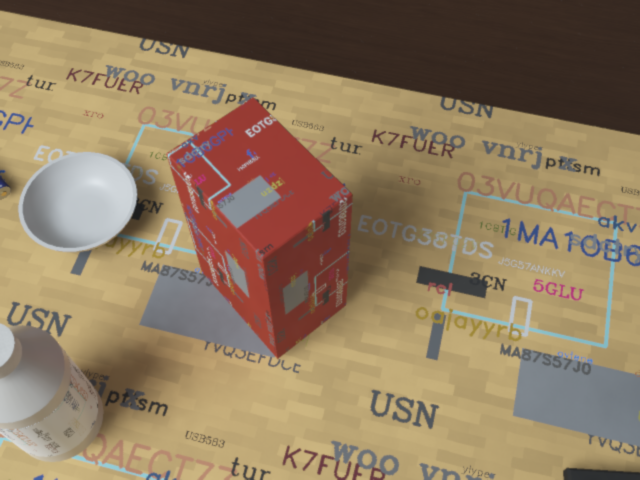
Q1. Quick one: how much further out is the bowl located at 77,202 than the box located at 265,223, in meters? Round it. Leave out the unit.
A1. 0.19

Q2. Depth of the point at 266,104 from the viewer, in meters? Round it. Leave out the unit.
A2. 0.69

Q3. Between the point at 196,53 and the bowl located at 77,202, how far is it, in meters? Round it. Leave out the unit.
A3. 0.18

Q4. depth of the point at 71,168
[meters] Round it. Leave out the unit.
A4. 0.64

Q5. From where the camera stands, is the point at 265,89 or the point at 55,349 closer?
A5. point at 55,349

Q6. Who's closer to the camera, the point at 250,110 or the point at 173,197?
A6. point at 250,110

